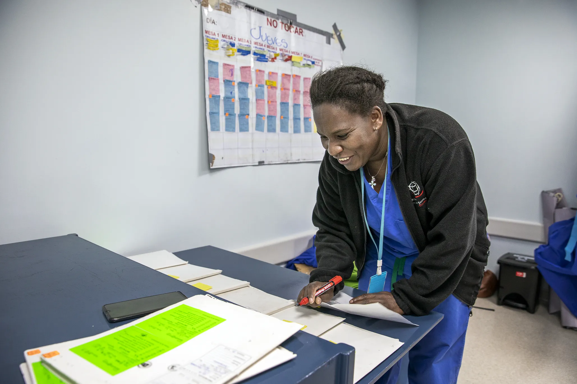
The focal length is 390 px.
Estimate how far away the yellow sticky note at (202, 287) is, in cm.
132.7
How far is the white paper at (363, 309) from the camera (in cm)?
106.9
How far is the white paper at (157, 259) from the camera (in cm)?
158.4
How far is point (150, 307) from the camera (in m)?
0.780
